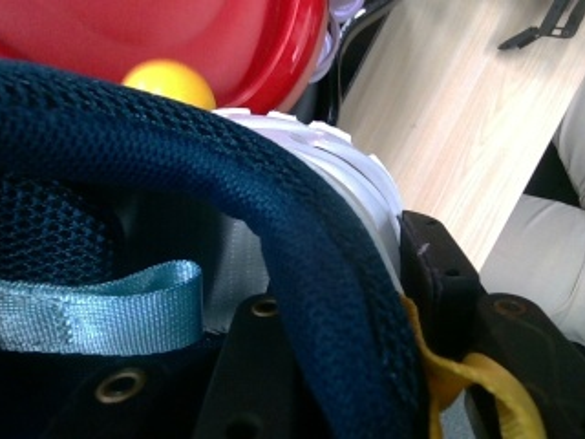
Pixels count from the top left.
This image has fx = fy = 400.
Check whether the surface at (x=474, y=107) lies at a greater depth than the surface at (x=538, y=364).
yep
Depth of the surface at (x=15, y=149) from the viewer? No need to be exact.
The surface at (x=15, y=149) has a depth from the camera of 7 centimetres.
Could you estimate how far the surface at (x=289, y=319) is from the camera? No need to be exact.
As far as I can tell, the surface at (x=289, y=319) is 7 centimetres from the camera.
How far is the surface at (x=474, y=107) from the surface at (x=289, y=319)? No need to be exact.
Between the surface at (x=474, y=107) and the surface at (x=289, y=319), the distance is 46 centimetres.
